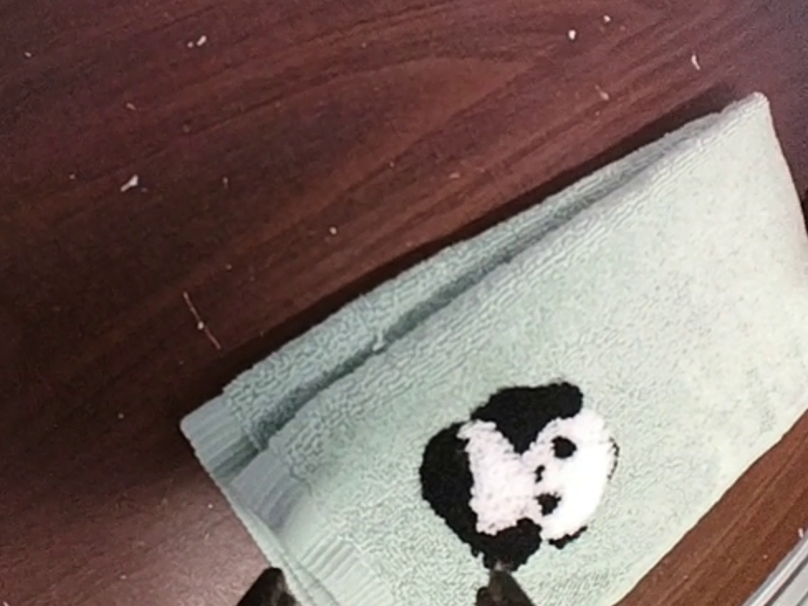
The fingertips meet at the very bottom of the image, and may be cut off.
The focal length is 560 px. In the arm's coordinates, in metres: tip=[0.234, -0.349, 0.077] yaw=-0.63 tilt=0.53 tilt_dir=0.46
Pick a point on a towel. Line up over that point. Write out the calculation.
Towel: at (639, 320)
Where the gripper would land: (337, 514)
Offset right in the picture ≈ 0.101 m
Offset up in the picture ≈ 0.052 m
Picture right, in the arm's axes = (cos(yaw), sin(yaw)) = (cos(-0.63), sin(-0.63)) = (0.808, -0.589)
Picture up, in the arm's axes = (-sin(yaw), cos(yaw)) = (0.589, 0.808)
Move = offset right × picture right + offset up × picture up = 0.101 × (0.808, -0.589) + 0.052 × (0.589, 0.808) = (0.112, -0.017) m
New position = tip + move = (0.234, -0.349) + (0.112, -0.017) = (0.346, -0.366) m
Distance to move = √(0.112² + (-0.017)²) = 0.113 m
Lined up already (within 0.02 m)? 0.113 ≥ 0.02, so no
